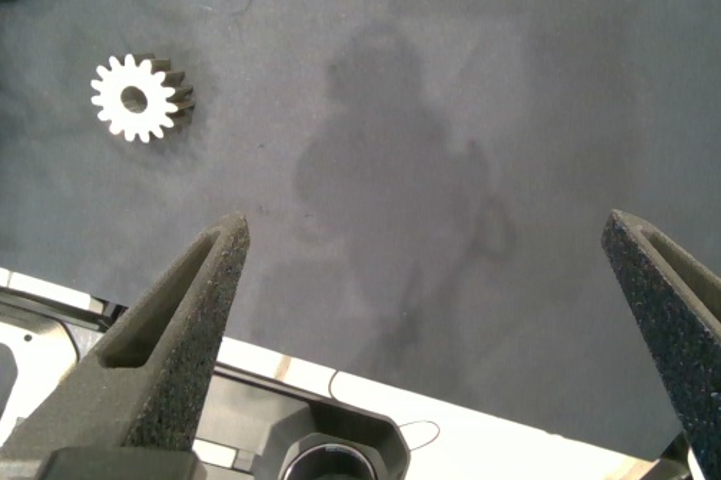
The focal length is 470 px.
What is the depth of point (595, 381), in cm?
39.3
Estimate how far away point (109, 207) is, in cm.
32.9
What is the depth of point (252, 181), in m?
0.323
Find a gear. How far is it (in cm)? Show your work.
Location: (145, 102)
Endpoints: (134, 55), (150, 139)
Apparent size = sqrt((150 - 134)**2 + (139 - 55)**2) = 86 px
Real size ~ 4.8 cm
Depth = focal length * real size / apparent size = 470 * 4.8 / 86 = 26.2 cm
